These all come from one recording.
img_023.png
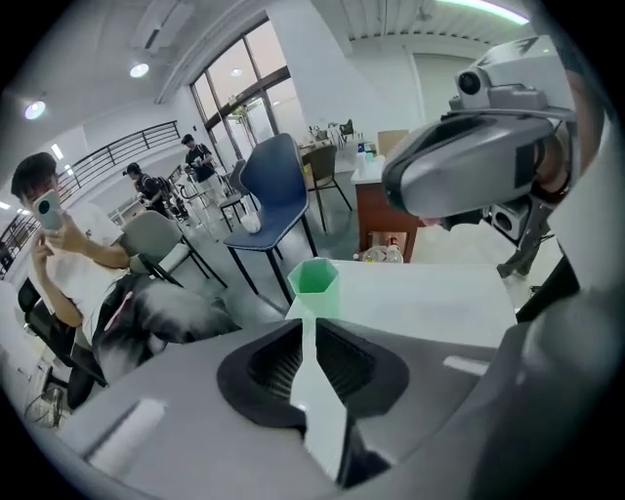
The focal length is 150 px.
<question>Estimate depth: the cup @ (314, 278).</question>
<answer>23.6 cm from the camera.</answer>
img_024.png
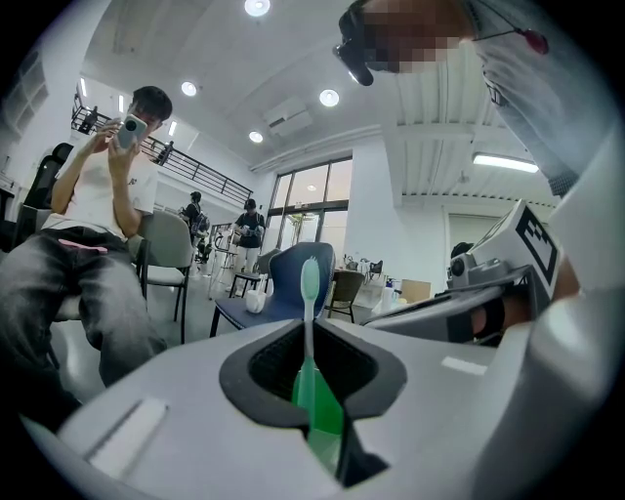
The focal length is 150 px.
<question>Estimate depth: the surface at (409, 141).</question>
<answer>Roughly 160.2 cm from the viewpoint.</answer>
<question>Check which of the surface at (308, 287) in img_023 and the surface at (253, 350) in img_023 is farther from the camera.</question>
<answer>Looks like the surface at (308, 287) in img_023.</answer>
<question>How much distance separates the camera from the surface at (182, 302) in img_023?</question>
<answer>28.9 cm.</answer>
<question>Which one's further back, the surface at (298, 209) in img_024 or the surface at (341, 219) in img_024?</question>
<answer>Looks like the surface at (298, 209) in img_024.</answer>
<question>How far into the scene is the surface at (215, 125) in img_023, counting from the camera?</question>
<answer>335.4 cm, roughly.</answer>
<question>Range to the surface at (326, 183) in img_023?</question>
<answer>That's 124.1 cm.</answer>
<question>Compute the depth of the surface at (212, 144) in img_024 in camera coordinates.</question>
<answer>It's roughly 440.9 cm from the lens.</answer>
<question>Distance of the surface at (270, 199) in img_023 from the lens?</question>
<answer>I'd estimate 89.1 cm.</answer>
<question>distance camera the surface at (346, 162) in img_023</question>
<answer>That's 271.3 cm.</answer>
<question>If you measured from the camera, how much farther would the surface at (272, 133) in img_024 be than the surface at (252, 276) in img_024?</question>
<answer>It's 278.0 cm farther away.</answer>
